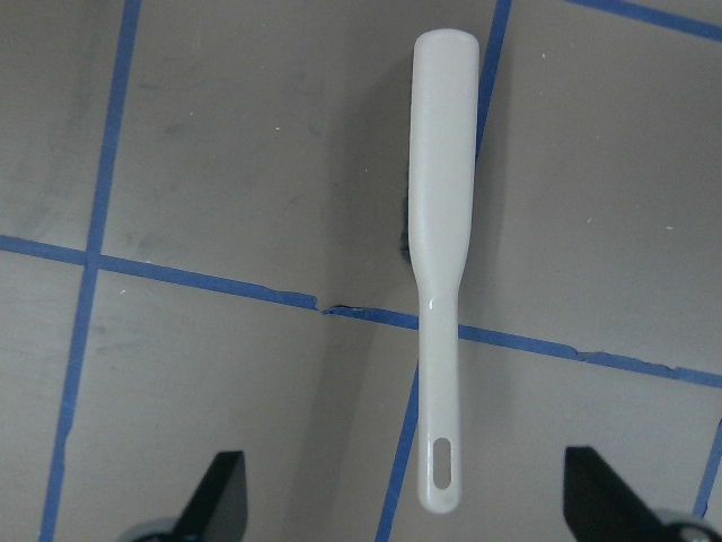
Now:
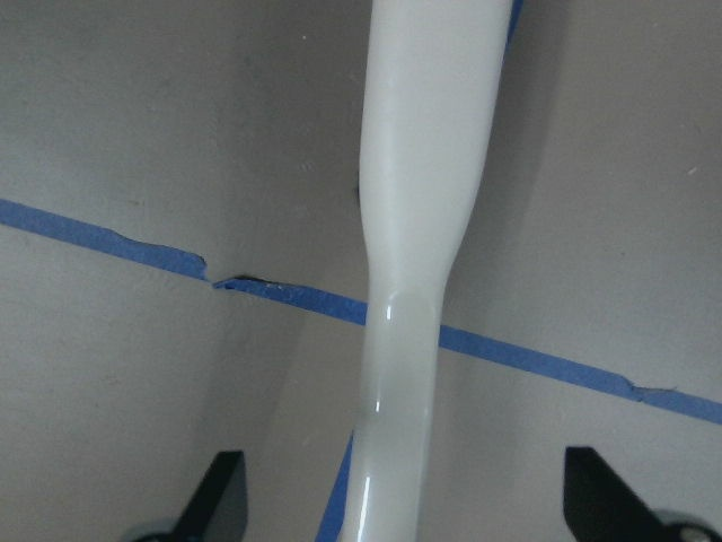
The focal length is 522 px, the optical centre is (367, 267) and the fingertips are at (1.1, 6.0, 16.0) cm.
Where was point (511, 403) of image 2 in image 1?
[504, 370]
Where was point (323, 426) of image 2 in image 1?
[390, 395]
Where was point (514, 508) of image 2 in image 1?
[514, 441]
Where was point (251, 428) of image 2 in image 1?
[347, 401]
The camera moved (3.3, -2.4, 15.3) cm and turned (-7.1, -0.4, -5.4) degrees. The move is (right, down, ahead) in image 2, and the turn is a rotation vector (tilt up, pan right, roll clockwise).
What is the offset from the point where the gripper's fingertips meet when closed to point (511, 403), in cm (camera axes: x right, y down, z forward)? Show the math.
Match in image 1: (504, 370)
Lens distortion: small
Without the rotation = (504, 370) rotated by (7.1, 0.4, 5.4) degrees = (498, 317)
Parallax in y = 317 - 403 = -86 px
Pixels from centre = 317 - 267 = 50 px
Depth = (focal length · move down - pixels from centre · move ahead) / parallax = (522 · (-2.4) - 50 · 15.3) / (-86) = (-1252.8 - 765) / (-86) = -2017.8 / (-86) = 23.5 cm
Right of the camera = (x - centre x) · depth / focal length = (511 - 367) · 23.5 / 522 = 6.5 cm
Down from the camera = (y - centre y) · depth / focal length = (403 - 267) · 23.5 / 522 = 6.1 cm
From the fingertips = (right, down, depth) - fingertips = (6.5, 6.1, 23.5) - (1.1, 6.0, 16.0) = (5.4, 0.1, 7.5) cm
Between the fingers? no
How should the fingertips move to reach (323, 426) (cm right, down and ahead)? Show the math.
Match in image 1: (390, 395)
Lens distortion: small
Without the rotation = (390, 395) rotated by (7.1, 0.4, 5.4) degrees = (384, 330)
Parallax in y = 330 - 426 = -96 px
Pixels from centre = 330 - 267 = 63 px
Depth = (focal length · move down - pixels from centre · move ahead) / parallax = (522 · (-2.4) - 63 · 15.3) / (-96) = (-1252.8 - 963.9) / (-96) = -2216.7 / (-96) = 23.1 cm
Right of the camera = (x - centre x) · depth / focal length = (323 - 367) · 23.1 / 522 = -1.9 cm
Down from the camera = (y - centre y) · depth / focal length = (426 - 267) · 23.1 / 522 = 7.0 cm
From the fingertips = (right, down, depth) - fingertips = (-1.9, 7.0, 23.1) - (1.1, 6.0, 16.0) = (-3.0, 1.0, 7.1) cm
Between the fingers? no
